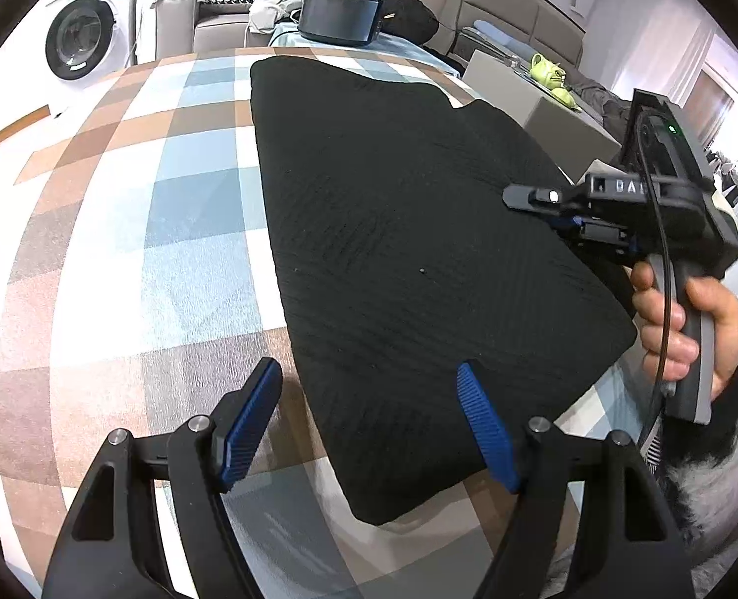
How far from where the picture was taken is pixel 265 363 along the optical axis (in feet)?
0.36

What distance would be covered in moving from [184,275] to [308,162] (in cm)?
10.1

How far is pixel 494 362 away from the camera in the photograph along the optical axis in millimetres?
141

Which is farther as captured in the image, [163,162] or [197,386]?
[163,162]

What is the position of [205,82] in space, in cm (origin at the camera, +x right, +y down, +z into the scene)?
(-20.6, -26.9, 27.1)

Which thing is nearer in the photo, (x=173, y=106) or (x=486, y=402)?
(x=486, y=402)

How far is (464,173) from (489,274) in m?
0.09

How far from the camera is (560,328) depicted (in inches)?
6.39

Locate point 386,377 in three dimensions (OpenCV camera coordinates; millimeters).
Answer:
(7, 33, 125)

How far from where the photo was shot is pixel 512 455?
0.06 meters

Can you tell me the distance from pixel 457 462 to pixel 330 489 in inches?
2.15

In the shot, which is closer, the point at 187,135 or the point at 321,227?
the point at 321,227

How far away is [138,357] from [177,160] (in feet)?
0.52

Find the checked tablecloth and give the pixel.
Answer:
(130, 230)

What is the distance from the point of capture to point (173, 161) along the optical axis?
186mm

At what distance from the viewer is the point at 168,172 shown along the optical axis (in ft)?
0.59

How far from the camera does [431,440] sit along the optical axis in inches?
4.56

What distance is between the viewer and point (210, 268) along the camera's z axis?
0.15 meters
